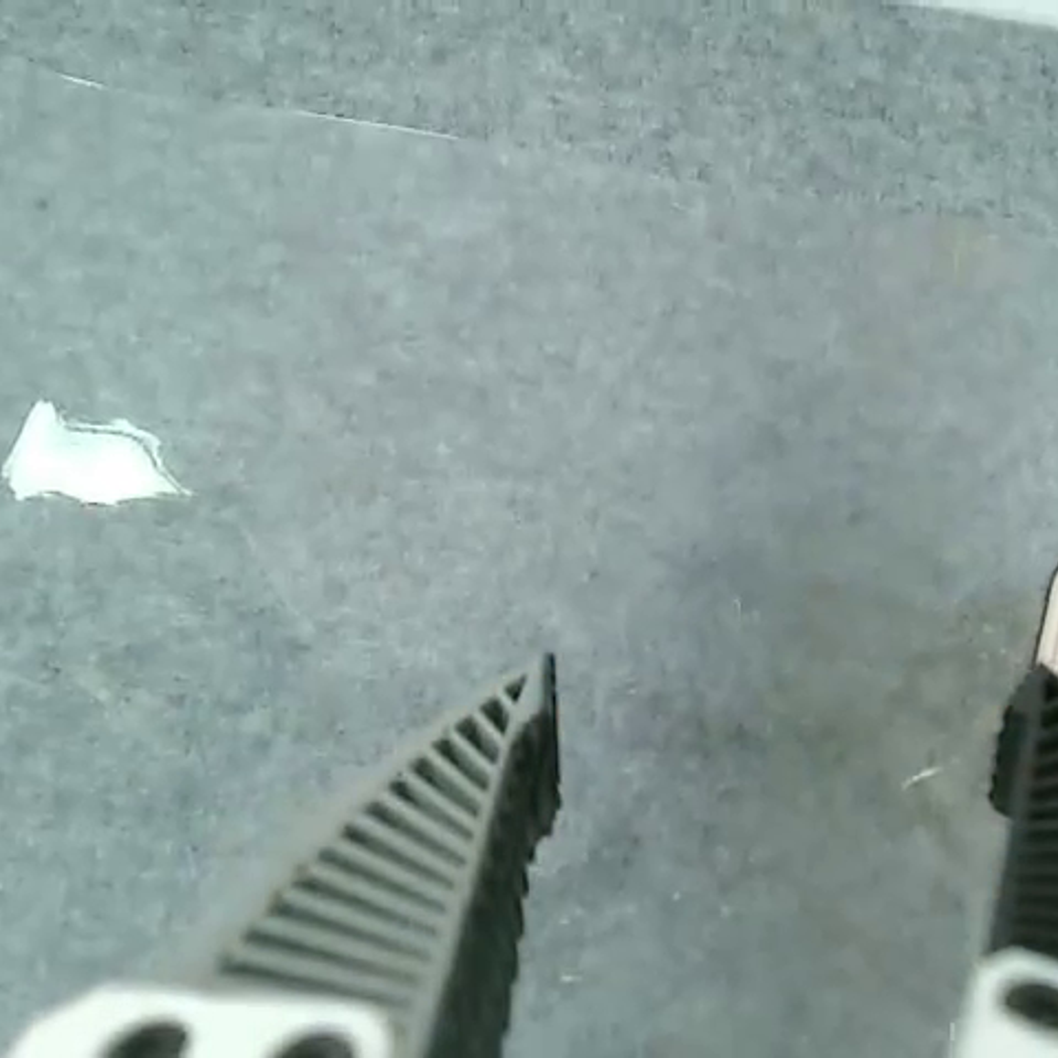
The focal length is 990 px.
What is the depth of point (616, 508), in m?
0.289
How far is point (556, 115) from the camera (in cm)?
32.8
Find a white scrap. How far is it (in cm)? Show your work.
Pixel: (84, 457)
Endpoints: (11, 448), (163, 458)
Span in pixels = √((163 - 11)² + (458 - 448)²) = 152 px
Real span ≈ 4.0 cm
Distance from the camera = focal length · real span / span in pixels = 990 · 4.0 / 152 = 26.1 cm
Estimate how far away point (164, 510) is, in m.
0.272
